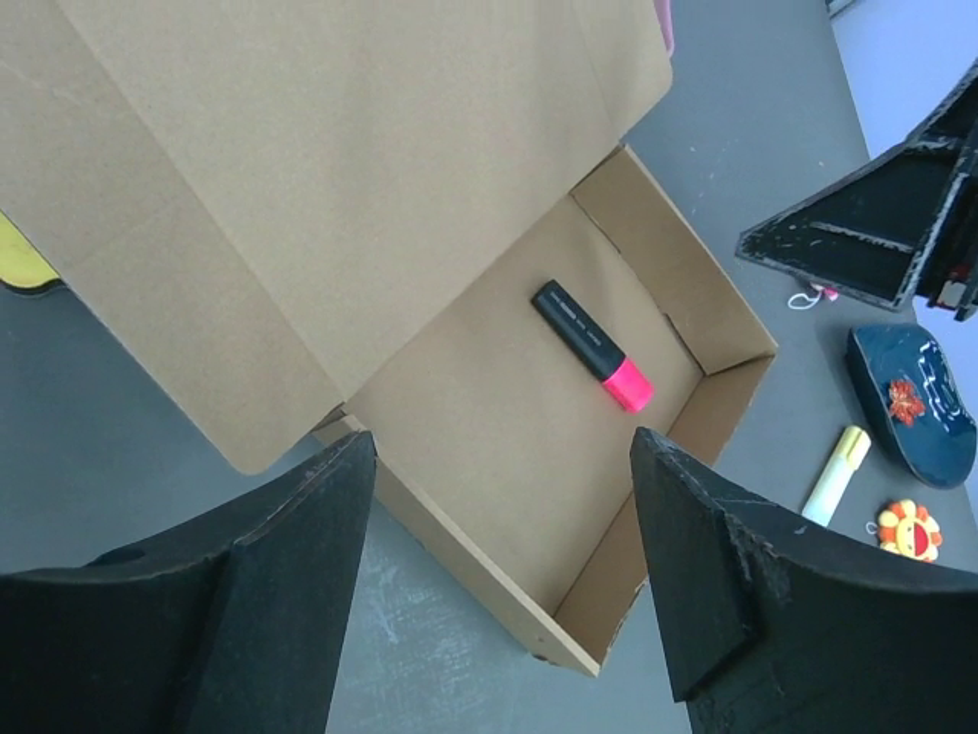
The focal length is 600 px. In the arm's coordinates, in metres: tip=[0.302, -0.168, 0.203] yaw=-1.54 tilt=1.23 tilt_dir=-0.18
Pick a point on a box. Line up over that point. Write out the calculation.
Box: pixel (303, 199)
Going straight down, the gripper lands at: (318, 498)
Gap right in the image ~ -0.039 m
Gap up in the image ~ 0.108 m
Image right, in the arm's axes = (cos(yaw), sin(yaw)) = (cos(-1.54), sin(-1.54)) = (0.031, -1.000)
Image up, in the arm's axes = (-sin(yaw), cos(yaw)) = (1.000, 0.031)
Move = gap right * image right + gap up * image up = -0.039 * (0.031, -1.000) + 0.108 * (1.000, 0.031) = (0.107, 0.042) m
Target = tip + move = (0.302, -0.168) + (0.107, 0.042) = (0.409, -0.126) m
Length of the move = sqrt(0.107**2 + 0.042**2) = 0.115 m
Lined up to begin with (within 0.02 m)? 0.115 >= 0.02, so no
